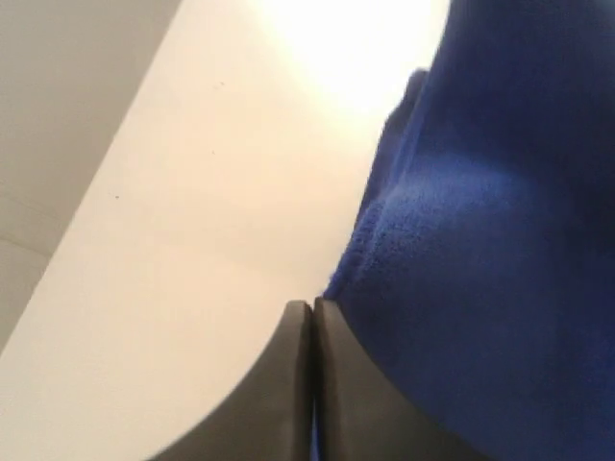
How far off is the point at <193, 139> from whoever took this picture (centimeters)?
Around 40.3 cm.
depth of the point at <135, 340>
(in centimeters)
Around 34.2 cm.
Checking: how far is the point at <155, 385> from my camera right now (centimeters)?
Around 31.7 cm.
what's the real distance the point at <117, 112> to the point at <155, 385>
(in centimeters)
Around 25.9 cm.
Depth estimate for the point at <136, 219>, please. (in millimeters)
Around 396 mm.
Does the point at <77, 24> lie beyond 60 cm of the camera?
No.
